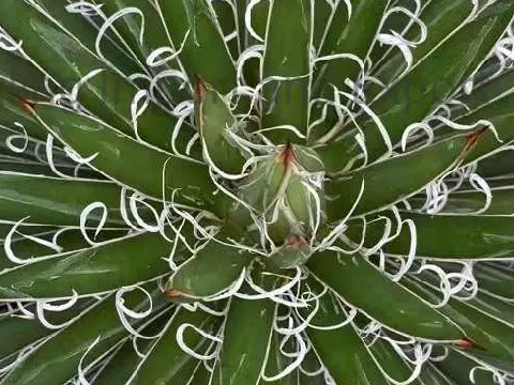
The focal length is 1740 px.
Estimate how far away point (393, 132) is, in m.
0.378
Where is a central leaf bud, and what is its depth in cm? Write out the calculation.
Location: (286, 196)
Endpoints: (280, 148), (295, 263)
Size in pixels = √((295 − 280)² + (263 − 148)²) = 116 px
True size ≈ 2.5 cm
Distance = focal length × true size / size in pixels = 1740 × 2.5 / 116 = 37.5 cm
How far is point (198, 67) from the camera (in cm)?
39.3
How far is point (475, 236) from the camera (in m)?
0.372
